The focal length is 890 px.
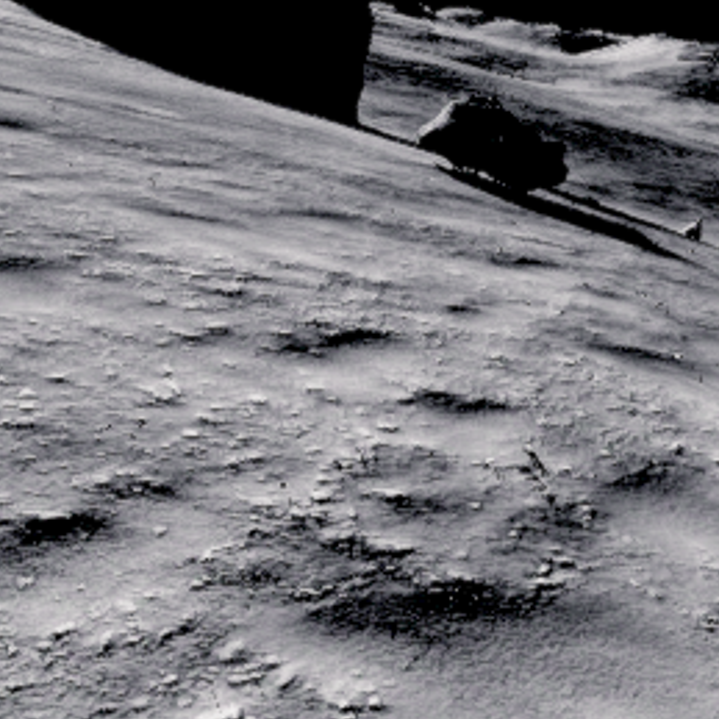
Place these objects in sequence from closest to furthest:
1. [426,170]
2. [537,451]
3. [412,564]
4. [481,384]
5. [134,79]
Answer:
[412,564]
[537,451]
[481,384]
[426,170]
[134,79]

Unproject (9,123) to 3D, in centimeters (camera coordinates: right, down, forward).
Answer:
(-386, -267, 1119)

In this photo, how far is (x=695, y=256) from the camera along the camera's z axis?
13205 millimetres

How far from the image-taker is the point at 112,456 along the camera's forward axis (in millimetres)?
3847

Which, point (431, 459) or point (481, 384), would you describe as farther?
point (481, 384)

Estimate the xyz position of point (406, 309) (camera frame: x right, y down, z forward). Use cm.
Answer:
(38, -36, 655)

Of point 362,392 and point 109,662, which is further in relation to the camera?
point 362,392

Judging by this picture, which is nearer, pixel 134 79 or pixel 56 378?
pixel 56 378

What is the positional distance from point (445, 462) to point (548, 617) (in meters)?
1.20

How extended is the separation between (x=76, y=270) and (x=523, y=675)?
4.27m

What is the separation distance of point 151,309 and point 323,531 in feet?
8.35

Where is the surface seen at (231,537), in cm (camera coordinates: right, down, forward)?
(-44, 66, 339)

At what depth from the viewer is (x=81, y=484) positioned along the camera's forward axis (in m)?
3.61

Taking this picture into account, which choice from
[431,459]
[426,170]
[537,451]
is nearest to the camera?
[431,459]

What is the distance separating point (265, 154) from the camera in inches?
504

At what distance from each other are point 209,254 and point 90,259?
95 cm

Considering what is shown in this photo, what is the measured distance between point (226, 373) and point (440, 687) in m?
2.49

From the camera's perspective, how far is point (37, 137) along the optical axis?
10.6 metres

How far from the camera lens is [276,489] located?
12.4ft

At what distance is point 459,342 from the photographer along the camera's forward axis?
5983 millimetres

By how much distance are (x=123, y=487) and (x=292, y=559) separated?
2.51ft

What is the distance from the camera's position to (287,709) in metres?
2.59

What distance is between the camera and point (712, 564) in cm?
368
